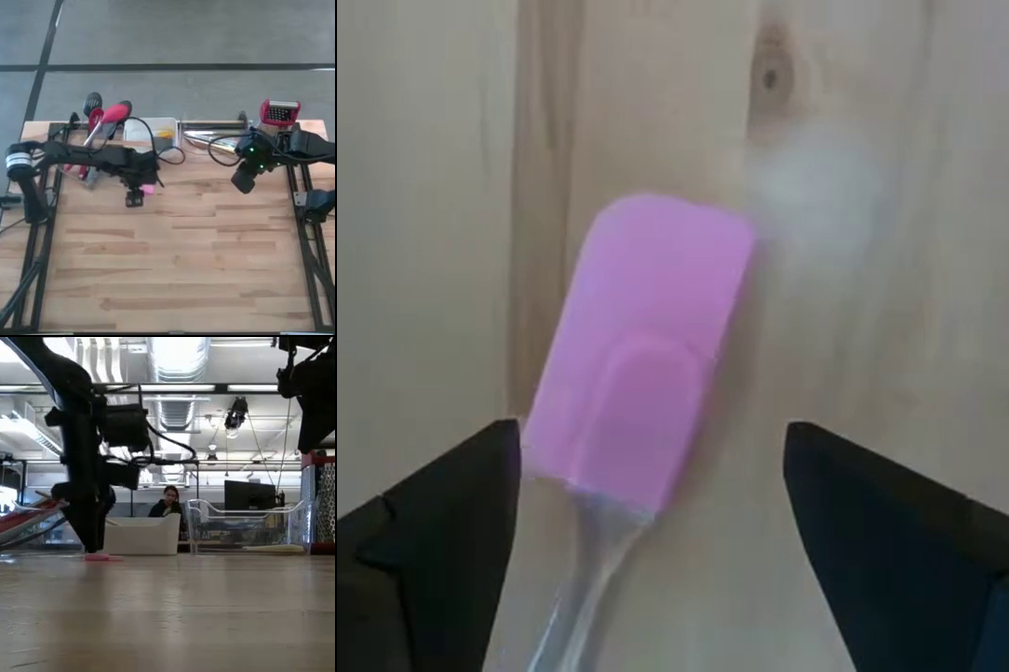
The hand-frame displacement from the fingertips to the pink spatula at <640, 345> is 0.002 m to the left, 0.013 m up and 0.018 m forward.
